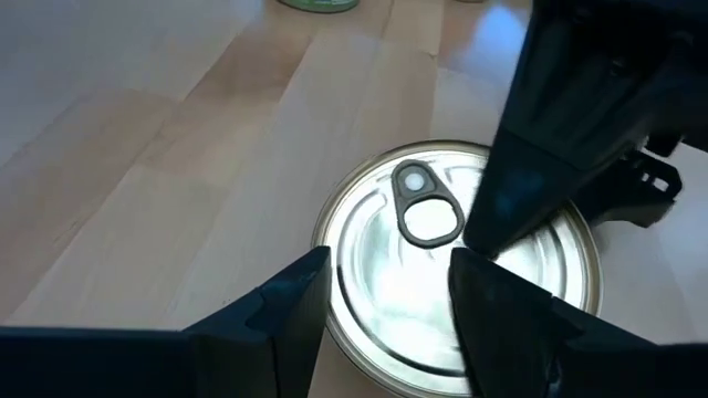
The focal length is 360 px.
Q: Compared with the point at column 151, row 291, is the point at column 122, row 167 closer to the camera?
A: nope
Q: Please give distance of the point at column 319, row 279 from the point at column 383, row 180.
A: 4.3 centimeters
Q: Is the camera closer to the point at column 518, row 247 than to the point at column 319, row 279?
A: nope
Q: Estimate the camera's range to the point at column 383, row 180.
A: 11.5 centimeters
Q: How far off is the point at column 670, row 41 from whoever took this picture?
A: 9.0 centimeters
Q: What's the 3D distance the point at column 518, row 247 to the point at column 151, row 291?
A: 12.1 centimeters
